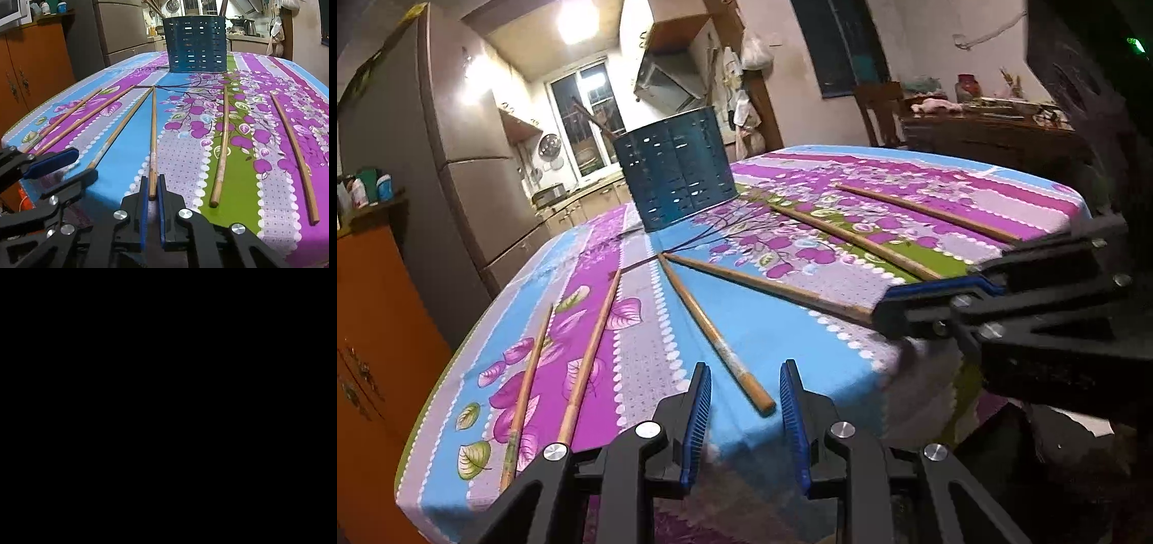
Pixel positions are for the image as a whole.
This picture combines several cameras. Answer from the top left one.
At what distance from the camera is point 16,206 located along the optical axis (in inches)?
21.58

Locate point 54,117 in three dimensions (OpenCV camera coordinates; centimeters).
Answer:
(-21.5, -3.4, 28.4)

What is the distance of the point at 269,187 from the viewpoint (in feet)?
0.38

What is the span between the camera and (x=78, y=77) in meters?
1.08

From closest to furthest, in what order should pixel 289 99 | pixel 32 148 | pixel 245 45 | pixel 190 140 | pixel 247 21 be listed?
pixel 190 140, pixel 32 148, pixel 289 99, pixel 245 45, pixel 247 21

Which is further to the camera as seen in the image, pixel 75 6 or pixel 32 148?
pixel 75 6

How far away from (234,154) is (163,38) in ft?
7.05

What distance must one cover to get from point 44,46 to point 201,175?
105.9 cm

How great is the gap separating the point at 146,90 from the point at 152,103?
0.07 m

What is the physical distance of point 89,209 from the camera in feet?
0.44

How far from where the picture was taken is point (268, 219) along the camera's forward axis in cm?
9.4

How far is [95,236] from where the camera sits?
0.191 feet

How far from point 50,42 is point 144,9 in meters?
2.44

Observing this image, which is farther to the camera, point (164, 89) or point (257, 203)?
point (164, 89)

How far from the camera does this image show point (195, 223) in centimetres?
7.1

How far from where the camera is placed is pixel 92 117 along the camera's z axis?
25.7 centimetres

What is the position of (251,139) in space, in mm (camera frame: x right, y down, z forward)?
(94, 5, 168)
